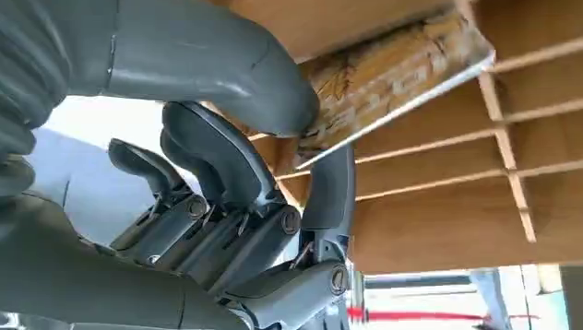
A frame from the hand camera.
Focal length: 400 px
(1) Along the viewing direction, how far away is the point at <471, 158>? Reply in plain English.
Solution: Around 16.4 cm.
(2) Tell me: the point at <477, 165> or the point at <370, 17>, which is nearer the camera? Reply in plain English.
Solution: Should be the point at <370, 17>.
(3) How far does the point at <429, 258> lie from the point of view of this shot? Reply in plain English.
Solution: I'd estimate 20.9 cm.
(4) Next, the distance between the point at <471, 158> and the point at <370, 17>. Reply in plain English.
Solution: roughly 7.6 cm
